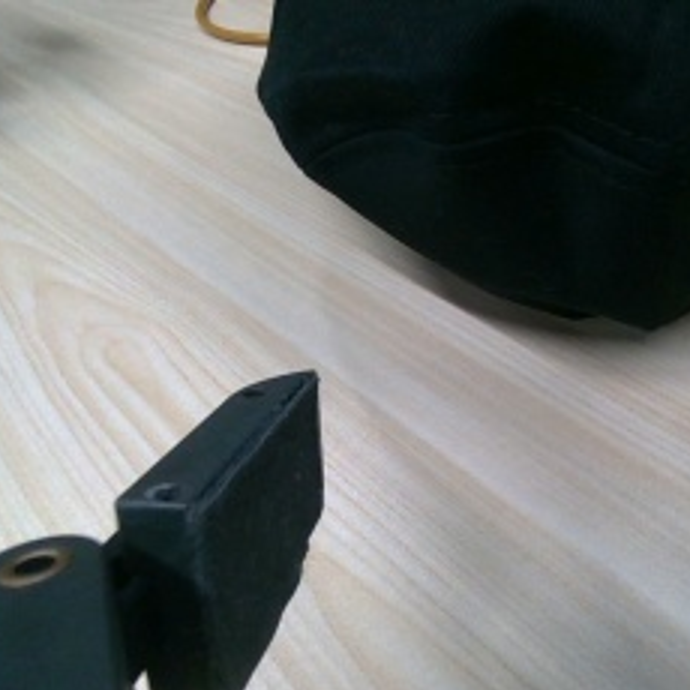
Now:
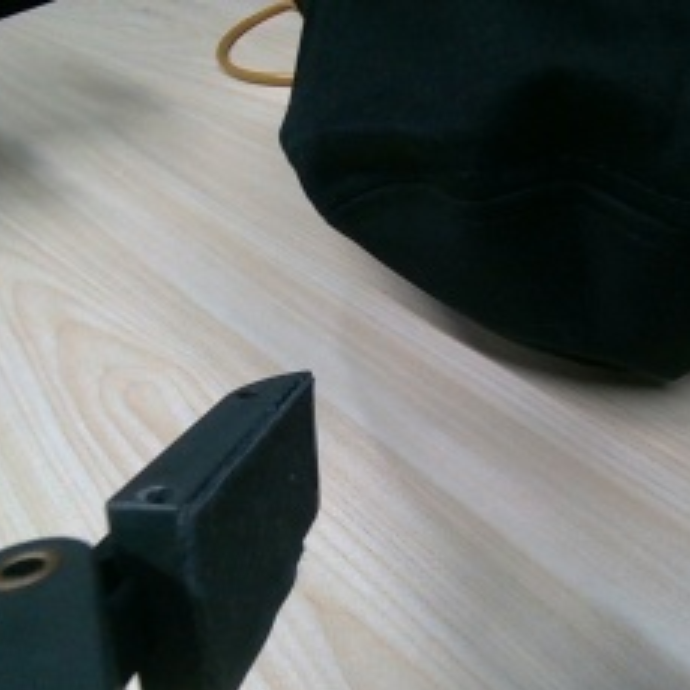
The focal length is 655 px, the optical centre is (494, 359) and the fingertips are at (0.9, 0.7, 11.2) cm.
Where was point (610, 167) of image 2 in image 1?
[584, 110]
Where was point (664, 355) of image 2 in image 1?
[640, 306]
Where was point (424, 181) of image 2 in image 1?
[400, 127]
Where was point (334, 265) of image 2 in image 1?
[314, 223]
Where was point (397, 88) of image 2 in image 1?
[371, 31]
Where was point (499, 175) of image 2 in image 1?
[474, 118]
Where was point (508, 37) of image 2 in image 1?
out of view
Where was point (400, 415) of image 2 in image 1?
[381, 369]
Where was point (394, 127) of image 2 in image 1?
[368, 71]
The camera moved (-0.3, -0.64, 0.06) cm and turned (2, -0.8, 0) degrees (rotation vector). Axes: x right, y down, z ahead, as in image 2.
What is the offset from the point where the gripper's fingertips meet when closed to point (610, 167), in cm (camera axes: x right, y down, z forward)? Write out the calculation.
Match in image 1: (584, 110)
Lens distortion: small
Without the rotation = (584, 110) rotated by (-2, 0.8, 0) degrees = (592, 135)
Shift in y = 135 - 167 = -32 px
Pixels from centre = 135 - 359 = -224 px
Depth = (focal length * move down - pixels from centre * move ahead) / shift = (655 * (-0.64) - (-224) * 0.06) / (-32) = (-419.2 - (-13.44)) / (-32) = -405.76 / (-32) = 12.7 cm
Right of the camera = (x - centre x) * depth / focal length = (610 - 494) * 12.7 / 655 = 2.2 cm
Down from the camera = (y - centre y) * depth / focal length = (167 - 359) * 12.7 / 655 = -3.7 cm
From the fingertips = (right, down, depth) - fingertips = (2.2, -3.7, 12.7) - (0.9, 0.7, 11.2) = (1.3, -4.4, 1.5) cm
Between the fingers? no
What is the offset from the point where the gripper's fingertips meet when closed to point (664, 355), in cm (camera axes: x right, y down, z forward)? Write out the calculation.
Match in image 1: (640, 306)
Lens distortion: small
Without the rotation = (640, 306) rotated by (-2, 0.8, 0) degrees = (649, 329)
Shift in y = 329 - 355 = -26 px
Pixels from centre = 329 - 359 = -30 px
Depth = (focal length * move down - pixels from centre * move ahead) / shift = (655 * (-0.64) - (-30) * 0.06) / (-26) = (-419.2 - (-1.8)) / (-26) = -417.4 / (-26) = 16.1 cm
Right of the camera = (x - centre x) * depth / focal length = (664 - 494) * 16.1 / 655 = 4.2 cm
Down from the camera = (y - centre y) * depth / focal length = (355 - 359) * 16.1 / 655 = -0.1 cm
From the fingertips = (right, down, depth) - fingertips = (4.2, -0.1, 16.1) - (0.9, 0.7, 11.2) = (3.3, -0.8, 4.9) cm
Between the fingers? no
